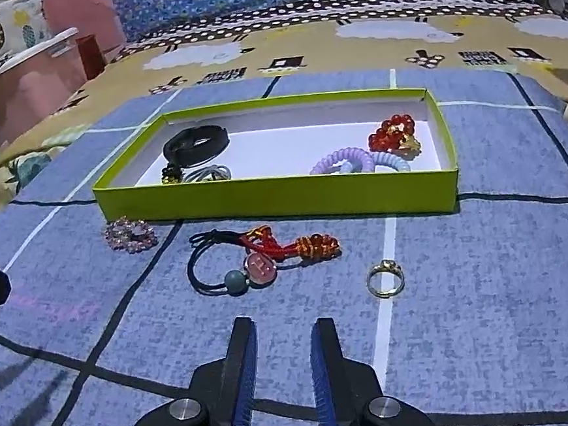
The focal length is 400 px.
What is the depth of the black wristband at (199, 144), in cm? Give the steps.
Real size ≈ 6.3 cm
Endpoints: (164, 156), (227, 135)
Size in the image = sqrt((227 - 164)^2 + (156 - 135)^2) = 66 px
Distance from the camera = focal length * real size / size in the image = 400 * 6.3 / 66 = 38.2 cm
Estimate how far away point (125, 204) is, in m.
0.30
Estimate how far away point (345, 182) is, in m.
0.25
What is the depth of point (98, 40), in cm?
146.5
